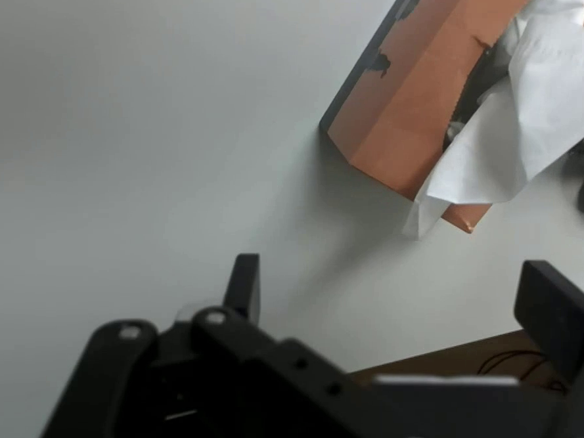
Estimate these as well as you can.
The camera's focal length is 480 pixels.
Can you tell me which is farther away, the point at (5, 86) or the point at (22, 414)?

Depth comparison of the point at (5, 86) and the point at (22, 414): the farther is the point at (22, 414).

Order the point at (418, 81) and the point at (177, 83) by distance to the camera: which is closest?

Of the point at (418, 81) and the point at (177, 83), the one in front from the camera's view is the point at (418, 81).

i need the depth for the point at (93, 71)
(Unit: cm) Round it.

From the lens, the point at (93, 71) is about 40 centimetres away.

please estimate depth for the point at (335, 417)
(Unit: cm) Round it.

Looking through the camera, the point at (335, 417) is about 8 centimetres away.

